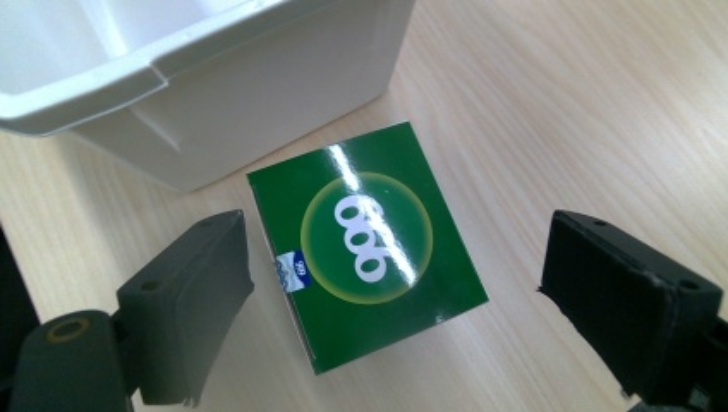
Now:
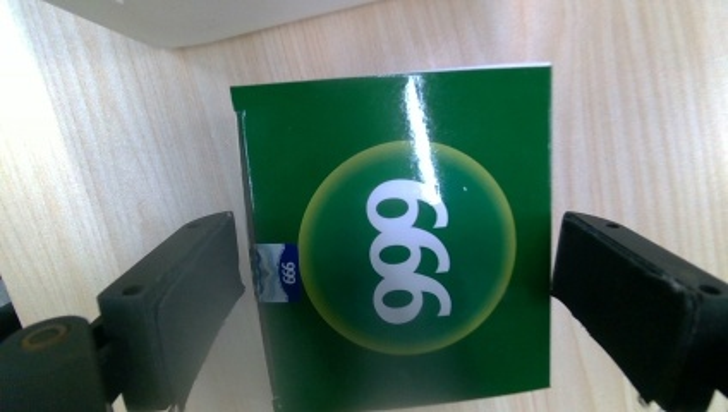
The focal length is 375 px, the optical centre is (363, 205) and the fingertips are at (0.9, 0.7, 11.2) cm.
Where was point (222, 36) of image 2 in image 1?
[225, 174]
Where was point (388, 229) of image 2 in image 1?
[351, 225]
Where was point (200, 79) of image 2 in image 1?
[212, 206]
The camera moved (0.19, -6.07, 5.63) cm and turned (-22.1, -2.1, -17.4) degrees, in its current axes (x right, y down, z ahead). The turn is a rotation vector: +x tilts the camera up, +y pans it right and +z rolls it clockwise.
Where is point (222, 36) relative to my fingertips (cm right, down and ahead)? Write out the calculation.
In image 1: (225, 174)
Lens distortion: small
With the camera's turn undone = (225, 174) rotated by (22.1, 2.1, 17.4) degrees = (264, -26)
Parallax in y = -26 - 36 = -62 px
Pixels from centre = -26 - 205 = -231 px
Depth = (focal length * move down - pixels from centre * move ahead) / parallax = (375 * (-6.07) - (-231) * 5.63) / (-62) = (-2276.25 - (-1300.53)) / (-62) = -975.72 / (-62) = 15.7 cm
Right of the camera = (x - centre x) * depth / focal length = (222 - 363) * 15.7 / 375 = -5.9 cm
Down from the camera = (y - centre y) * depth / focal length = (36 - 205) * 15.7 / 375 = -7.1 cm
Offset = (right, down, depth) - fingertips = (-5.9, -7.1, 15.7) - (0.9, 0.7, 11.2) = (-6.8, -7.8, 4.5) cm
Is that point where the fingertips would close? no
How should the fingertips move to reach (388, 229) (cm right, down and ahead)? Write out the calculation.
In image 1: (351, 225)
Lens distortion: small
With the camera's turn undone = (351, 225) rotated by (22.1, 2.1, 17.4) degrees = (382, 75)
Parallax in y = 75 - 229 = -154 px
Pixels from centre = 75 - 205 = -130 px
Depth = (focal length * move down - pixels from centre * move ahead) / parallax = (375 * (-6.07) - (-130) * 5.63) / (-154) = (-2276.25 - (-731.9)) / (-154) = -1544.35 / (-154) = 10.0 cm
Right of the camera = (x - centre x) * depth / focal length = (388 - 363) * 10.0 / 375 = 0.7 cm
Down from the camera = (y - centre y) * depth / focal length = (229 - 205) * 10.0 / 375 = 0.6 cm
Offset = (right, down, depth) - fingertips = (0.7, 0.6, 10.0) - (0.9, 0.7, 11.2) = (-0.2, -0.1, -1.2) cm
Is that point where the fingertips would close? yes
